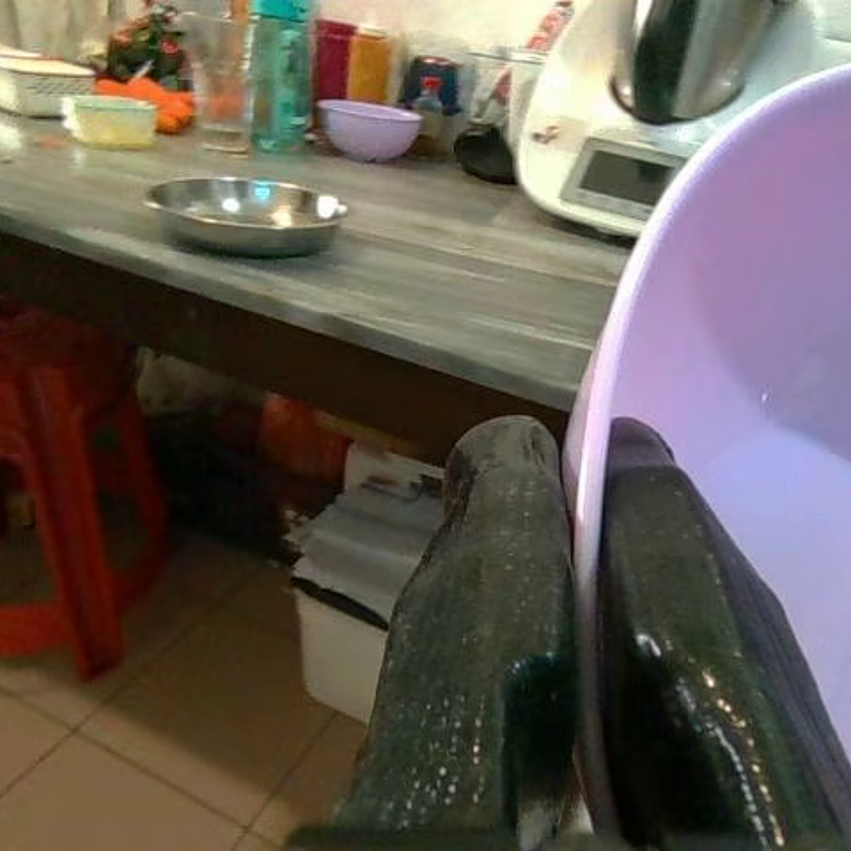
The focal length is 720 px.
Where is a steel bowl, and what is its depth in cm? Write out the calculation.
Position in the image: (234, 229)
Edge pixels: (153, 208), (337, 226)
Size in pixels = sqrt((337 - 153)^2 + (226 - 208)^2) = 185 px
Physical size: about 13.3 cm
Depth = focal length * physical size / size in pixels = 720 * 13.3 / 185 = 51.8 cm
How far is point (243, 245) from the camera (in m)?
0.532
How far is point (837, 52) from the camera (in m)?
0.920
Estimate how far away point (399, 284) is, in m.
0.541
